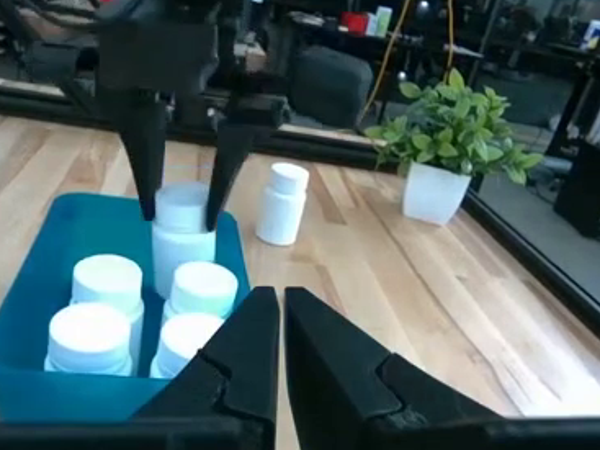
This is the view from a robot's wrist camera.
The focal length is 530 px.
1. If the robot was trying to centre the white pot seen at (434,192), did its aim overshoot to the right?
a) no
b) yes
a)
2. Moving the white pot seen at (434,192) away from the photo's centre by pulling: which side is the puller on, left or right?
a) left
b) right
b)
